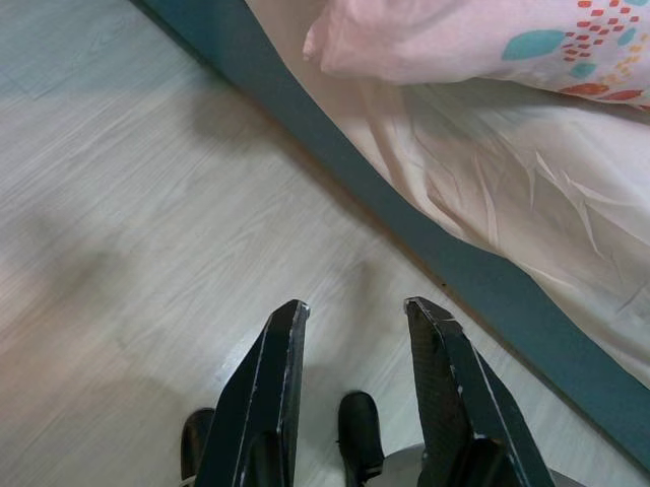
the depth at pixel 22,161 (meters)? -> Around 0.641 m.
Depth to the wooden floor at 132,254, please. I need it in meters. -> Roughly 0.650 m.
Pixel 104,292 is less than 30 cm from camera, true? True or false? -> false
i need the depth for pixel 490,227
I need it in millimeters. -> 530 mm.
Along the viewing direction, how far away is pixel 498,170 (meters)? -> It's about 0.468 m away.
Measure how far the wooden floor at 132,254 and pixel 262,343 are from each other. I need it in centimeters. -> It comes to 63.3 cm.
